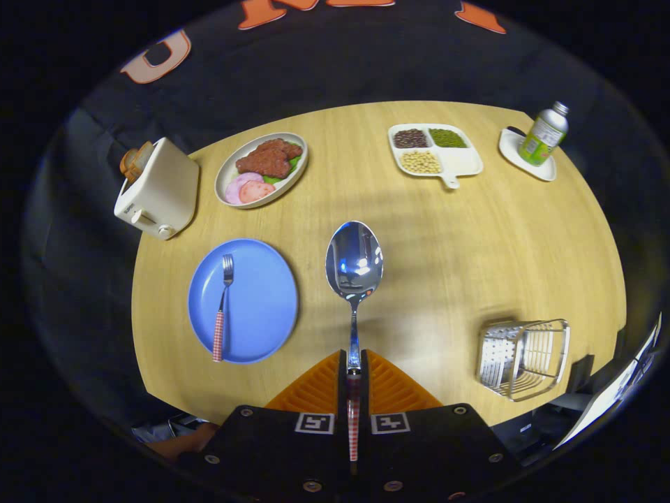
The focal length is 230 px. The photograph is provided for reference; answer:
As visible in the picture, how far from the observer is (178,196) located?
1.241 ft

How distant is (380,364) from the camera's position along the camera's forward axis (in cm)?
11.3

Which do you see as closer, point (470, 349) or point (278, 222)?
point (470, 349)

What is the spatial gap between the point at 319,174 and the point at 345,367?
0.363 metres

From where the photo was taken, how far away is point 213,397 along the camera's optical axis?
289 millimetres

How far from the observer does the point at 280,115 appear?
0.577 meters

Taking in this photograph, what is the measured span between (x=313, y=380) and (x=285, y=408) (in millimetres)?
27

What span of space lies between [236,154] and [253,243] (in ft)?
0.911

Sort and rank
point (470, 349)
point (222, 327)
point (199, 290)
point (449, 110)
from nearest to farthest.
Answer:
point (470, 349)
point (222, 327)
point (199, 290)
point (449, 110)

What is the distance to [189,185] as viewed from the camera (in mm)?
429

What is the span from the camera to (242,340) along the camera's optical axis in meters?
0.304

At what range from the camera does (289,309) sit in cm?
30.0

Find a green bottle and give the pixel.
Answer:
[545, 133]

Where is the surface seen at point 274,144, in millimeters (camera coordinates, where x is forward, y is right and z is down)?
(419, -130, -257)

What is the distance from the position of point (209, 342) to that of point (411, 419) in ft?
1.146

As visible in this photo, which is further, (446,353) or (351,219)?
(351,219)

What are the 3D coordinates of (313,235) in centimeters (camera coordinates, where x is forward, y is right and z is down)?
(34.6, -3.3, -2.7)

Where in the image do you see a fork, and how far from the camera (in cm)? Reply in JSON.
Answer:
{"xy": [219, 318], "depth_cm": 30.2}

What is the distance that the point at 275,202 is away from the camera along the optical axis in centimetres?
38.8

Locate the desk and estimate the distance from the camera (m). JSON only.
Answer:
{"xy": [460, 244], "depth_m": 0.289}
